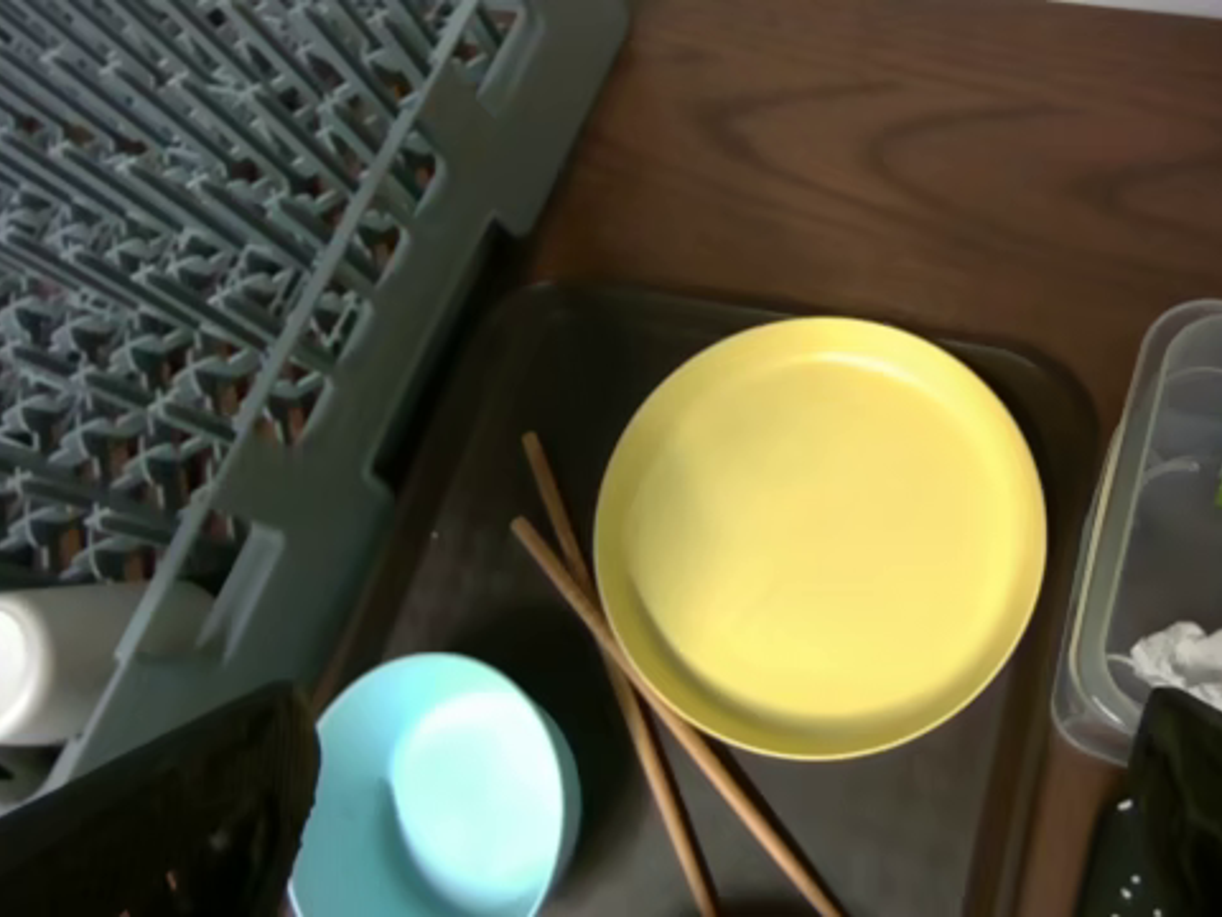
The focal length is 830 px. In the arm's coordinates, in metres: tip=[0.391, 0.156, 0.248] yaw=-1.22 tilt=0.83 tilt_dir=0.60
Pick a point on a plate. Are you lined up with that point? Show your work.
Plate: at (818, 508)
Spot straight below the gripper: (878, 768)
Offset right in the image: about -0.020 m
Offset up in the image: about 0.106 m
Image right, in the arm's axes = (cos(yaw), sin(yaw)) = (cos(-1.22), sin(-1.22)) = (0.344, -0.939)
Image up, in the arm's axes = (-sin(yaw), cos(yaw)) = (0.939, 0.344)
Move = offset right * image right + offset up * image up = -0.020 * (0.344, -0.939) + 0.106 * (0.939, 0.344) = (0.093, 0.055) m
New position = tip + move = (0.391, 0.156) + (0.093, 0.055) = (0.484, 0.211) m
Distance to move = sqrt(0.093^2 + 0.055^2) = 0.108 m
Lined up (within 0.02 m)? 0.108 >= 0.02, so no
